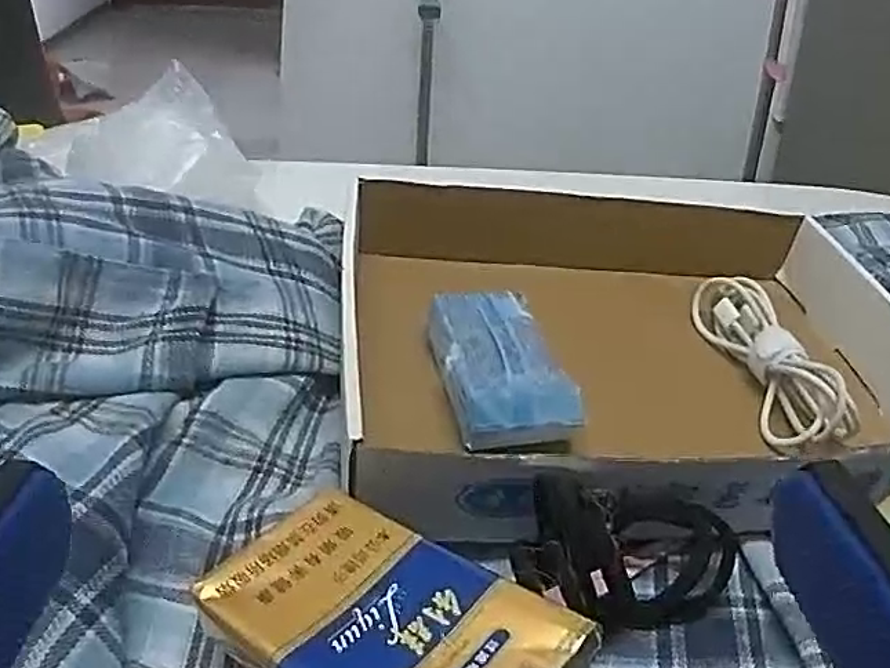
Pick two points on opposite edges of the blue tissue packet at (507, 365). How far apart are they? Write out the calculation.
Real size ≈ 3.8 cm
Opposite edges: (445, 386), (548, 352)
Size in pixels = √((548 − 445)² + (386 − 352)²) = 108 px
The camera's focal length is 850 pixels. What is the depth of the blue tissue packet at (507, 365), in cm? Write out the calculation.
Depth = focal length × real size ÷ size in pixels = 850 × 3.8 ÷ 108 = 29.9 cm
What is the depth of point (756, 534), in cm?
25.8
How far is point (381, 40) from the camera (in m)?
1.443
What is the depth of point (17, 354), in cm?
26.9
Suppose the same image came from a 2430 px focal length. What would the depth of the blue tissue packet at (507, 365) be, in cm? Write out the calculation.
Depth = focal length × real size ÷ size in pixels = 2430 × 3.8 ÷ 108 = 85.5 cm
